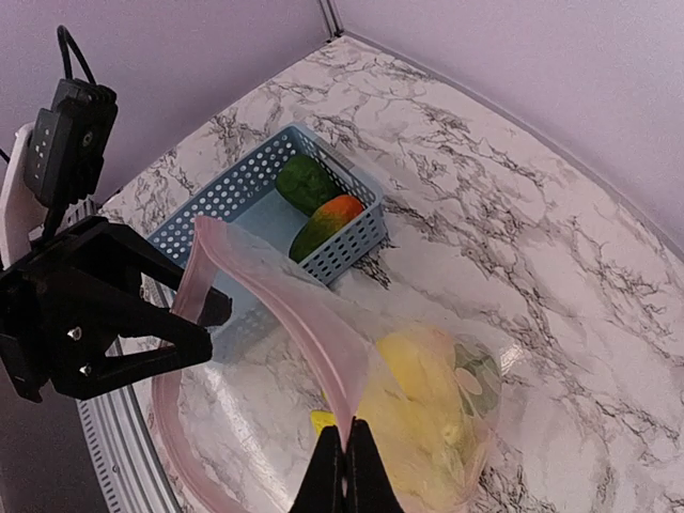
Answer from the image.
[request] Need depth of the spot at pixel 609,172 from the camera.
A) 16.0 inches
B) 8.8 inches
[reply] A
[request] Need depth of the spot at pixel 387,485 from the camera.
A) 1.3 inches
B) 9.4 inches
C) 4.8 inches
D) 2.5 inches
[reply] D
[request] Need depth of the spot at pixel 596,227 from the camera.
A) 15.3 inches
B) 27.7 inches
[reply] A
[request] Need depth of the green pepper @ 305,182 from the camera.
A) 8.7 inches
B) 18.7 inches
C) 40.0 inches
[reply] B
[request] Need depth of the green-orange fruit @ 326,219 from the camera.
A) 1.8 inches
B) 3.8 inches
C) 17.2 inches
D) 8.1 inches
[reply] C
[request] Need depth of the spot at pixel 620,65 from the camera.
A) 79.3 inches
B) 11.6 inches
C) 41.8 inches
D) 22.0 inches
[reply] B
